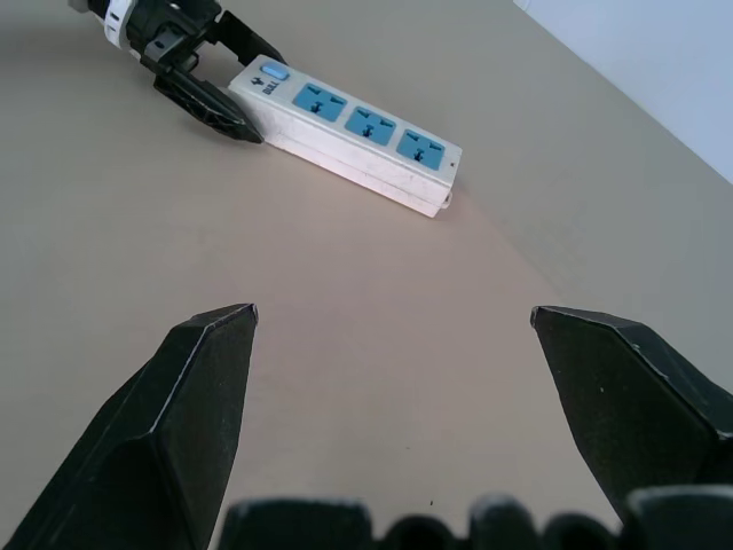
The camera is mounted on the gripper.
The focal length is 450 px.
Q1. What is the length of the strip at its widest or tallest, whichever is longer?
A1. Approx. 17.4 centimetres

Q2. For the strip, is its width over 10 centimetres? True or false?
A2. False

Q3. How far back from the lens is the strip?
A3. Approx. 34.1 centimetres

